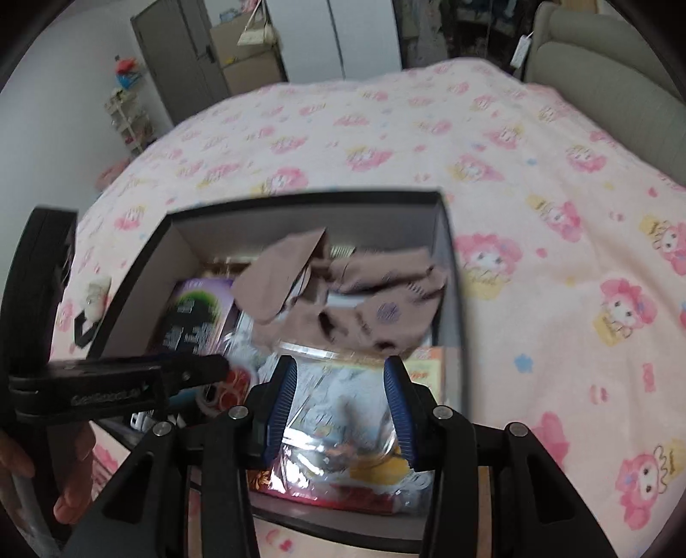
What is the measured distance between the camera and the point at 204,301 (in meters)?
0.25

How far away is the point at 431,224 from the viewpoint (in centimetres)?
22.0

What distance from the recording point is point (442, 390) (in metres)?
0.16

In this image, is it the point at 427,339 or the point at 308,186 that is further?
the point at 308,186

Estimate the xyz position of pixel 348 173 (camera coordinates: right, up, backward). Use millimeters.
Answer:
(15, 195, -399)

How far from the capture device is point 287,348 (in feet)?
0.64

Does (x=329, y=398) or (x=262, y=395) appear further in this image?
(x=329, y=398)

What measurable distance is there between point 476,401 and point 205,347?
0.788 feet

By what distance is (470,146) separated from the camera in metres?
0.40

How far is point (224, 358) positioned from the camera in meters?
0.16

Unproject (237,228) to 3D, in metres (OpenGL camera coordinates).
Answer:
(-0.108, 0.068, -0.260)

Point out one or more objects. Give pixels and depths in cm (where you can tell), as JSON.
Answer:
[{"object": "clear bag", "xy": [339, 412]}, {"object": "black strap", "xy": [79, 335]}, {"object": "pink cartoon-print bedspread", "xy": [536, 215], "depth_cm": 27.6}]

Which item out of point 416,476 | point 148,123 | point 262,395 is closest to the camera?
point 262,395

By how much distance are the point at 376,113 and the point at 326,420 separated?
67.4 cm

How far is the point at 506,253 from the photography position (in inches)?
10.08

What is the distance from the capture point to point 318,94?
70.8cm

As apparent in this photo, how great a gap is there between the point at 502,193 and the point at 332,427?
0.37 metres

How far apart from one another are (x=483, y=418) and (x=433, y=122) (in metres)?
0.58
